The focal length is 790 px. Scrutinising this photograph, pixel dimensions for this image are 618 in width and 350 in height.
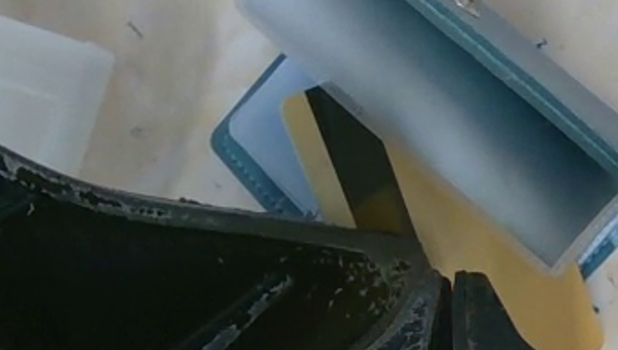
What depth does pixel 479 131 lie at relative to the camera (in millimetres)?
152

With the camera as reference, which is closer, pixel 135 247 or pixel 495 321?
pixel 495 321

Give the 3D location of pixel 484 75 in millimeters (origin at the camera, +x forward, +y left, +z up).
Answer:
(155, -35, 20)

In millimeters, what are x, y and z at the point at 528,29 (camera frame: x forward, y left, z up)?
(200, -58, 38)

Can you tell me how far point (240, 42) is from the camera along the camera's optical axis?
0.777 ft

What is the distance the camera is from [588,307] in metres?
0.18

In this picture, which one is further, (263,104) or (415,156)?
(263,104)

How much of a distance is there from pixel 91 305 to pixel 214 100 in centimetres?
11.0

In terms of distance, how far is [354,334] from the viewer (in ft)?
0.54

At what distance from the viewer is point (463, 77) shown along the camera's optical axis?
0.16m

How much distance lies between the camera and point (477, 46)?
0.13 metres

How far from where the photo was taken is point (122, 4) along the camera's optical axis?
0.26 m

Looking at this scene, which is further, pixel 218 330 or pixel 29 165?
pixel 218 330

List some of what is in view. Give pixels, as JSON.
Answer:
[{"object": "raised teal cover", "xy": [435, 28]}]

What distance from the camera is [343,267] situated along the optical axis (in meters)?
0.16

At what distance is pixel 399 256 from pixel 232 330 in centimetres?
4.0

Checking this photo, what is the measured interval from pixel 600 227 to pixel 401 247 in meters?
0.04

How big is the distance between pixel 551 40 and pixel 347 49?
6.4 centimetres
